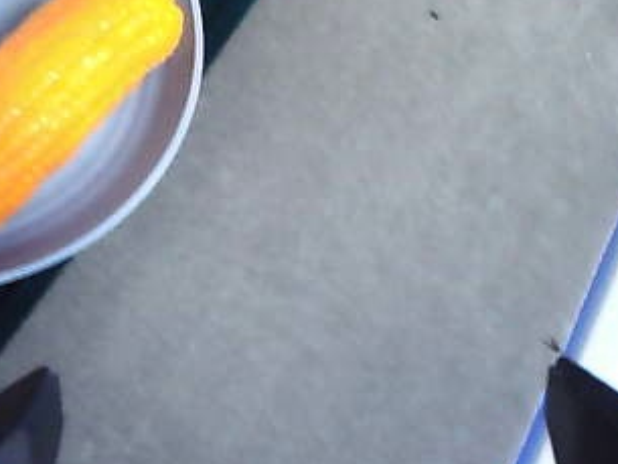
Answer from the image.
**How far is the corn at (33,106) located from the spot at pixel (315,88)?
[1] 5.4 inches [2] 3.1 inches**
1

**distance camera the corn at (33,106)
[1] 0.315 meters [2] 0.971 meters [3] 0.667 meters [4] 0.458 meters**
1

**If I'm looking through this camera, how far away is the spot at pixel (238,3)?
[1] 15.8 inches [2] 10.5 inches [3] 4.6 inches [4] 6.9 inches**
1

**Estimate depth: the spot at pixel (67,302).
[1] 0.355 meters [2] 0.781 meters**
1

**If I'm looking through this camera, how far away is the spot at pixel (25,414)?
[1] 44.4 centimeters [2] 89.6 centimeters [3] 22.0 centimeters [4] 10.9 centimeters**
4

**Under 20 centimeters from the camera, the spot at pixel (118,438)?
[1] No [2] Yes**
1

